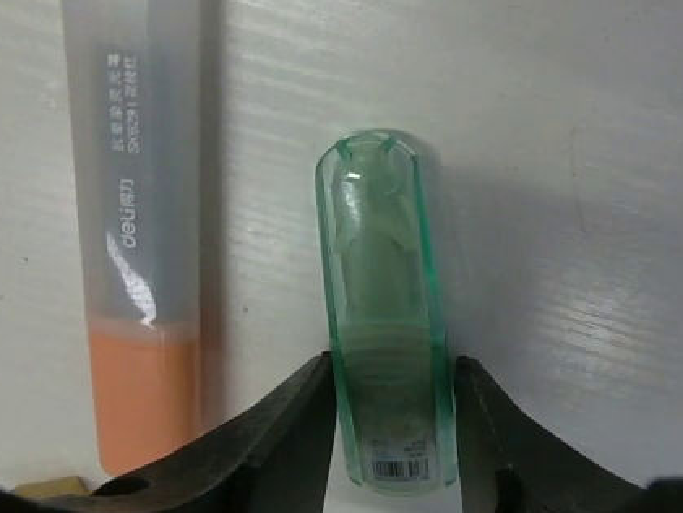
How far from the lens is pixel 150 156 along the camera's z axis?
0.409 ft

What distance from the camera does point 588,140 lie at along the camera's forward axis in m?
0.12

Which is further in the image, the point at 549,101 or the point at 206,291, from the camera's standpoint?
the point at 206,291

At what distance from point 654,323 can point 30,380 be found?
15.2 cm

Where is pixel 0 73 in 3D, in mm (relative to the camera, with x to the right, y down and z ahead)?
(-67, -36, 136)

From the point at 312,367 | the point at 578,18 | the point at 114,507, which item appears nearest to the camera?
the point at 114,507

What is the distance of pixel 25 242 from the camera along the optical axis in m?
0.15

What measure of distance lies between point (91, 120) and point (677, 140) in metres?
0.11

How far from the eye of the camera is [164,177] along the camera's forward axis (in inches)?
4.97

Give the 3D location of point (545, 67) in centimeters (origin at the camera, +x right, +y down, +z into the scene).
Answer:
(3.8, -3.5, 11.6)

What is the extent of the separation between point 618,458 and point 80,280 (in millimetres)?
135

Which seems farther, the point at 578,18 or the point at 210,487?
the point at 578,18

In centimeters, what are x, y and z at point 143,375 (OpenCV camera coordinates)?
(-4.2, 2.6, 14.1)

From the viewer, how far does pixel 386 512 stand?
0.17 metres

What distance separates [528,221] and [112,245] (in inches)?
3.30

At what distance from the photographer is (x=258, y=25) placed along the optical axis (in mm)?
123

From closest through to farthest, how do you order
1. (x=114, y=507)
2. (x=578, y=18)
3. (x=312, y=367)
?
1. (x=114, y=507)
2. (x=578, y=18)
3. (x=312, y=367)

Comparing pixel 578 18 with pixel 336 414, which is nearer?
pixel 578 18

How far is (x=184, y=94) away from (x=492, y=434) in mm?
82

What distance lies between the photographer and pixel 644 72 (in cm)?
11.3

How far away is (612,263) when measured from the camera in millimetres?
129

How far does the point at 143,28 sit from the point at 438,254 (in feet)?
0.23

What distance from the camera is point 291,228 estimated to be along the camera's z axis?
13.9 centimetres
